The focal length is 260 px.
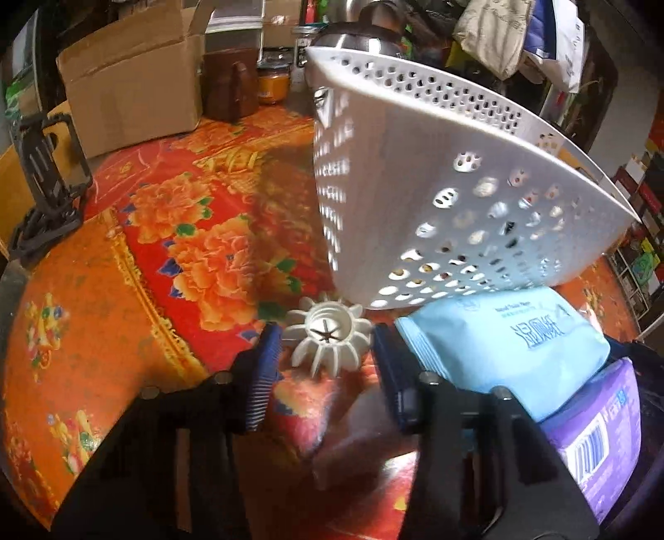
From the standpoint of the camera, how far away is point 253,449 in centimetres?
10.0

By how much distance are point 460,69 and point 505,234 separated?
1.10m

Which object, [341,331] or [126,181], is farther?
[126,181]

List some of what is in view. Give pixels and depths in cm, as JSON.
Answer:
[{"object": "white ribbed ball", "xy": [328, 337], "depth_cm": 11.9}]

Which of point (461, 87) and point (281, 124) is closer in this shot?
point (461, 87)

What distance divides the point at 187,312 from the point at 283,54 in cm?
45.3

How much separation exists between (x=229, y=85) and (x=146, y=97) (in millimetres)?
120

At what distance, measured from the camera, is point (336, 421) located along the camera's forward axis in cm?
11.4

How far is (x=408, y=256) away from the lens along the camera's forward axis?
97mm

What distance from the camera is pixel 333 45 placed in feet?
0.84

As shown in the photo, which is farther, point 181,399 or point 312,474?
point 312,474

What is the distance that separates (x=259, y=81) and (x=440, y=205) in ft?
1.33

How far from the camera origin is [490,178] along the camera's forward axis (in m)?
0.06

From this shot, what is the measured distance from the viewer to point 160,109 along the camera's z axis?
0.796ft

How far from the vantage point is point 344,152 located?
0.08m

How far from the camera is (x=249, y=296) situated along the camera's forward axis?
154 millimetres

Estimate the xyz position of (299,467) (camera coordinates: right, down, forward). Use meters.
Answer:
(-0.013, 0.102, 0.096)

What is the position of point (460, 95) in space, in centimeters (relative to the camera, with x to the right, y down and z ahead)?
(14.7, -18.1, 20.6)
